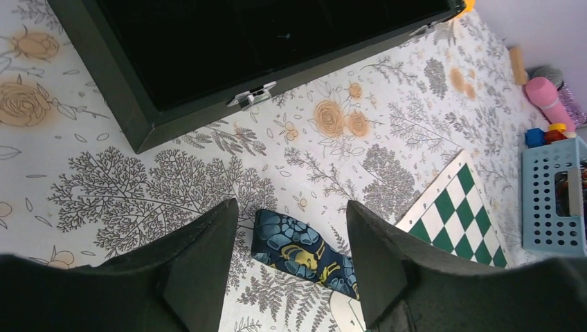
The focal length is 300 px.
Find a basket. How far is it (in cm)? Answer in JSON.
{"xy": [553, 233], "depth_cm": 48.4}
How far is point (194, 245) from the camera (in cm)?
8.7
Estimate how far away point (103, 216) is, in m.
0.190
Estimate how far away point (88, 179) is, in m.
0.188
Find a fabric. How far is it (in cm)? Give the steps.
Location: (290, 248)
Edges: (299, 277), (316, 232)
Size in the image = sqrt((316 - 299)^2 + (277 - 232)^2) = 48 px
Real size: about 3.8 cm
Depth = focal length * real size / size in the image = 300 * 3.8 / 48 = 23.8 cm
